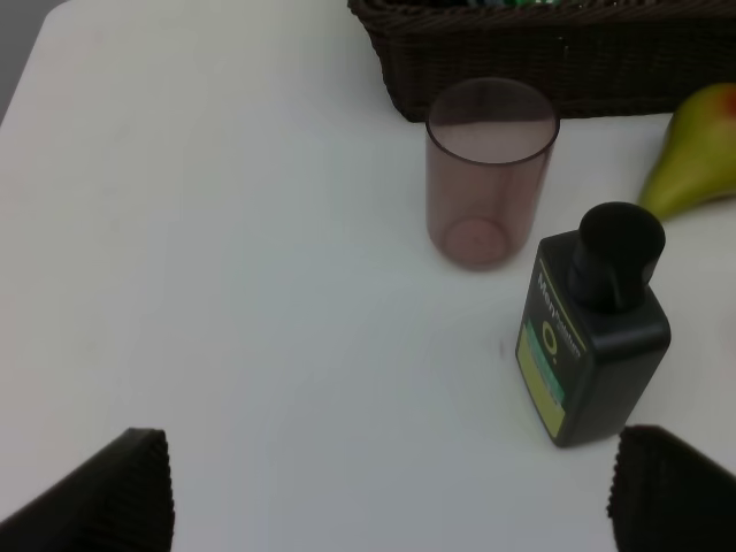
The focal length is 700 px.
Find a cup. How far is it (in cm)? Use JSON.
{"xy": [488, 168], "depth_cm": 33.4}
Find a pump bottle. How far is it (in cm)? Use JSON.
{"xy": [592, 344], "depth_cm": 26.9}
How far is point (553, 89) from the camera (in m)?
0.45
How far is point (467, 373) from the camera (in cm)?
37.6
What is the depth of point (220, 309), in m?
0.40
